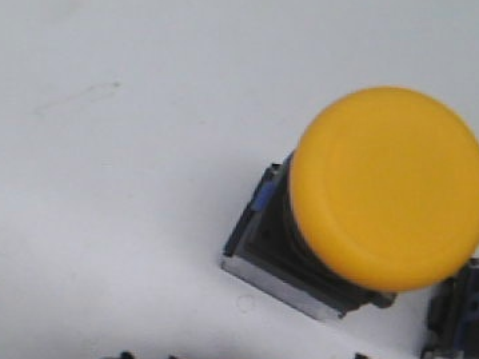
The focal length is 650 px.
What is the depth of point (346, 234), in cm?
11.6
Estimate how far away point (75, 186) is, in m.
0.184
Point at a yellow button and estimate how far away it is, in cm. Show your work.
Location: (390, 171)
Edge pixels: (390, 87), (390, 290)
Apparent size = 290 − 87 = 203 px
Physical size ≈ 3.8 cm
Distance = focal length × physical size / apparent size = 650 × 3.8 / 203 = 12.2 cm
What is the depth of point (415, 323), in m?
0.196
